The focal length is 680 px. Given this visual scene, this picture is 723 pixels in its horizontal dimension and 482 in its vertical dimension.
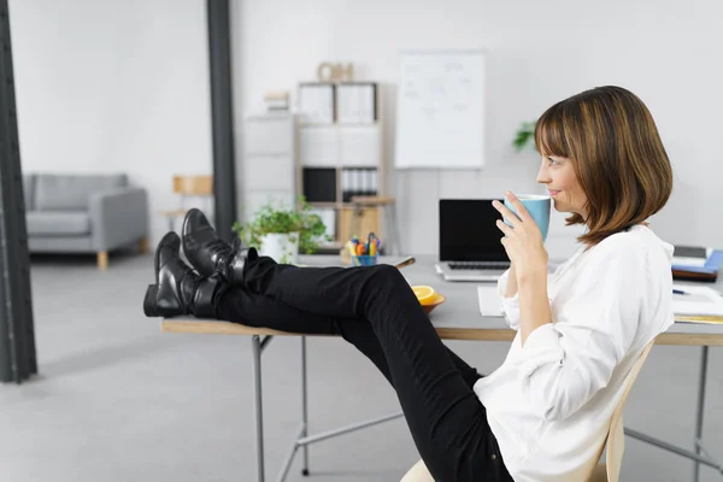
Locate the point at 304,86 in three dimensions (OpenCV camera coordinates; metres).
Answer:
(-0.47, -1.28, 5.61)

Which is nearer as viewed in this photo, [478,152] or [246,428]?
[246,428]

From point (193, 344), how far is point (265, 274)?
7.03ft

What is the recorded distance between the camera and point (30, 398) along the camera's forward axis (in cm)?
281

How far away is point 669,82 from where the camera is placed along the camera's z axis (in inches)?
217

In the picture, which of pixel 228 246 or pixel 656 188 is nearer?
pixel 656 188

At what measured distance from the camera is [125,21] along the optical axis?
20.1 feet

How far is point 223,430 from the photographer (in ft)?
8.13

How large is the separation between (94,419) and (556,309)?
80.2 inches

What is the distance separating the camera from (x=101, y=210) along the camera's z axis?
5.45m

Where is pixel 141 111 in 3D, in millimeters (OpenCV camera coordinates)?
(-2022, -1191, 6242)

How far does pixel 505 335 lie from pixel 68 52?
595 centimetres

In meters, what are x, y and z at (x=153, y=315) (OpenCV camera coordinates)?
(-0.49, 0.17, 1.59)

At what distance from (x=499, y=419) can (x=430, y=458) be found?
5.9 inches

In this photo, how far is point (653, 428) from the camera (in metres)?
2.50

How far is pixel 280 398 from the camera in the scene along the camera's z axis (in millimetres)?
2797

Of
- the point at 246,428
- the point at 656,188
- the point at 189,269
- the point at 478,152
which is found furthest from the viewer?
the point at 478,152

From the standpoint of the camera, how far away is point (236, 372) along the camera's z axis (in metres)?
3.10

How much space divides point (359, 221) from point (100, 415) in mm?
3293

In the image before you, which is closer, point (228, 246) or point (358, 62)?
point (228, 246)

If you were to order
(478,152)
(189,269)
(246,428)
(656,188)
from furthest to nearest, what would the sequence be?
1. (478,152)
2. (246,428)
3. (189,269)
4. (656,188)

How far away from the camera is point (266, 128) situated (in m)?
5.52

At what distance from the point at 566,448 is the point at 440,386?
26cm
